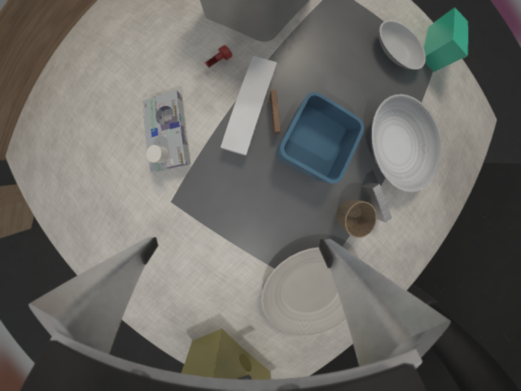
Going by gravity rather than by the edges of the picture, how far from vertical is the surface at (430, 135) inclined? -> 33°
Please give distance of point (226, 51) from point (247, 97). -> 8.0cm
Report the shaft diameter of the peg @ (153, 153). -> 2.2cm
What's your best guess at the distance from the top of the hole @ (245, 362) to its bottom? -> 1.2cm
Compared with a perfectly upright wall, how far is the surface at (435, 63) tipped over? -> 0°
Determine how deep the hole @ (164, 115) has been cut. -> 1.6cm
